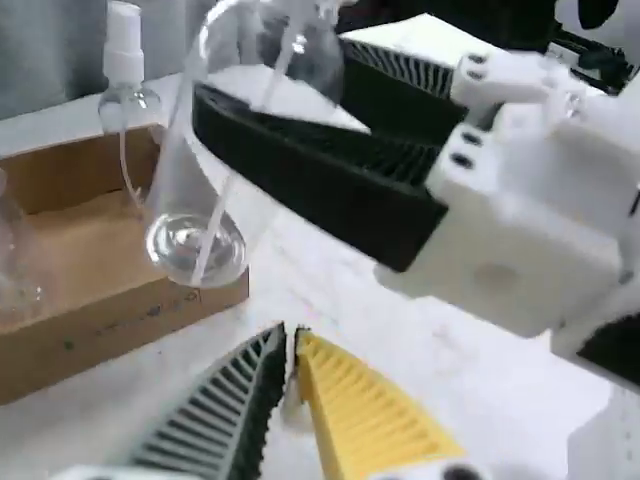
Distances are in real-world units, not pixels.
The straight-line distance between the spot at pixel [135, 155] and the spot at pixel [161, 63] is 22.1 cm.
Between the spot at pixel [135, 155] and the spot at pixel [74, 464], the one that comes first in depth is the spot at pixel [74, 464].
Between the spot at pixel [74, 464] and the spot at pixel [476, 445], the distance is 21.7 cm.
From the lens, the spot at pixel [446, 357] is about 29.5 cm away.
